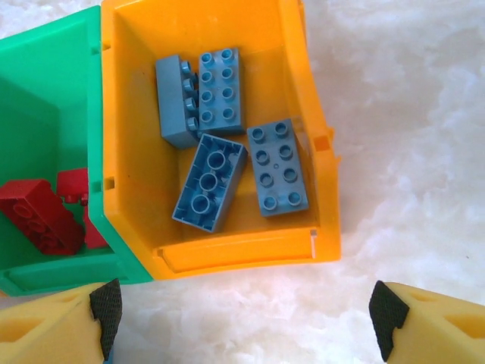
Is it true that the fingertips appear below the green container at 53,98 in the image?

Yes.

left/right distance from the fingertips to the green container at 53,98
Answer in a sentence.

I'd say 7 inches left.

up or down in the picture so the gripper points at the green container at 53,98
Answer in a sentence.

Nudge it up.

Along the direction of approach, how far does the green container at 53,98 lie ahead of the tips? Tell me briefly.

Roughly 8 inches ahead of the tips.

